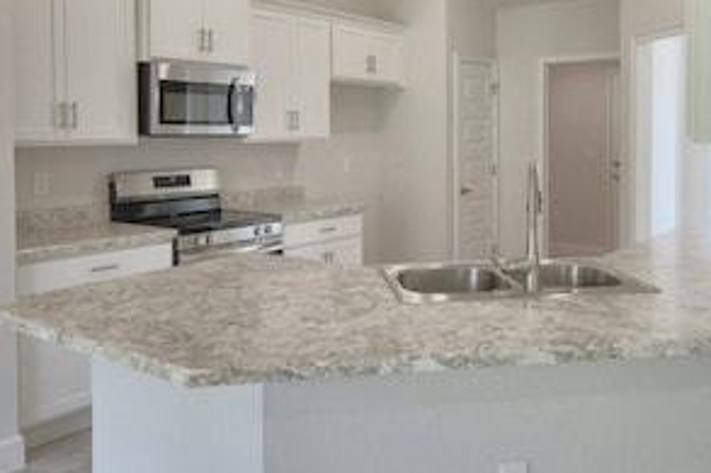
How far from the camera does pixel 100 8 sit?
3.57m

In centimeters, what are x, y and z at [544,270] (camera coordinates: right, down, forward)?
(67, 11, 253)

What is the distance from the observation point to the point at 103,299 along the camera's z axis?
2.13 metres

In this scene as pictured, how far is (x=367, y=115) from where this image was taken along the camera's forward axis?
5869mm

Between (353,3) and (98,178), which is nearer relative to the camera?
(98,178)

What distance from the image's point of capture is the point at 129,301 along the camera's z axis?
82.9 inches

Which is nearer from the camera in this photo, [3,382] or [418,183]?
[3,382]

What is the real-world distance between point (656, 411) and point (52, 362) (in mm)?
2564

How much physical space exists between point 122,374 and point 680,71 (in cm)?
497

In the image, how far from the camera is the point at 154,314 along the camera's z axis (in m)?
1.98

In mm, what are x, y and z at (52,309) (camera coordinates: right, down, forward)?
(-808, 183, 2039)

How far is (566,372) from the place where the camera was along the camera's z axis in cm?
190

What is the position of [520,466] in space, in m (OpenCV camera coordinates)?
(0.44, 0.59, 1.93)

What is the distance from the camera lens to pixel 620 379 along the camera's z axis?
6.31ft

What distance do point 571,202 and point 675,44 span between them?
269 centimetres

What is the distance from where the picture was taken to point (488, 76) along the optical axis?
6.18 m

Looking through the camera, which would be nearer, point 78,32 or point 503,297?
point 503,297

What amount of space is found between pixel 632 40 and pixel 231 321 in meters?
4.01

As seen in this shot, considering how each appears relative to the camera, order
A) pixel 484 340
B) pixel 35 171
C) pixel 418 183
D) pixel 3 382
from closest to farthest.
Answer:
pixel 484 340 → pixel 3 382 → pixel 35 171 → pixel 418 183

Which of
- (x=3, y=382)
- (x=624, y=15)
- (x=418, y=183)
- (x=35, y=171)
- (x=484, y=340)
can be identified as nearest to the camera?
(x=484, y=340)

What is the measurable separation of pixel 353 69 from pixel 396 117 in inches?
29.3

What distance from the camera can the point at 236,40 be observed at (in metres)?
4.22

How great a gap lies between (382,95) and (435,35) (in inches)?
27.6
